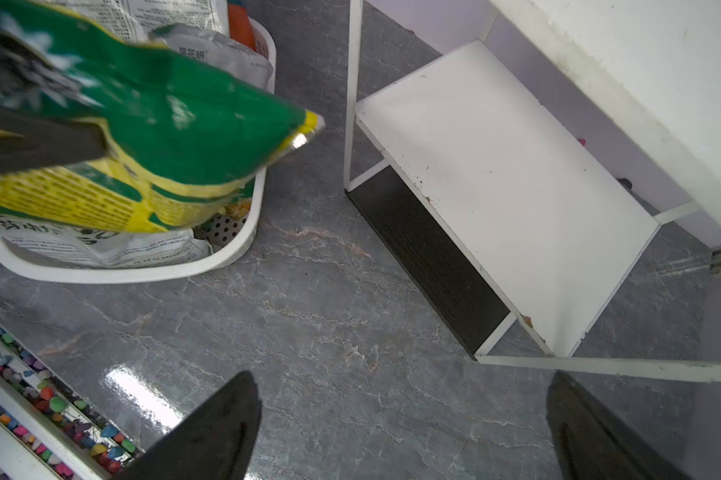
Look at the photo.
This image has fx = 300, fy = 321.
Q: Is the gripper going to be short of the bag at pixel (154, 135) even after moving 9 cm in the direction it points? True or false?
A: false
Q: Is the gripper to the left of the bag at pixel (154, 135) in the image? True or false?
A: false
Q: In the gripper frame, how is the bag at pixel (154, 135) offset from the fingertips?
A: left 9.1 cm, up 6.5 cm, forward 4.8 cm
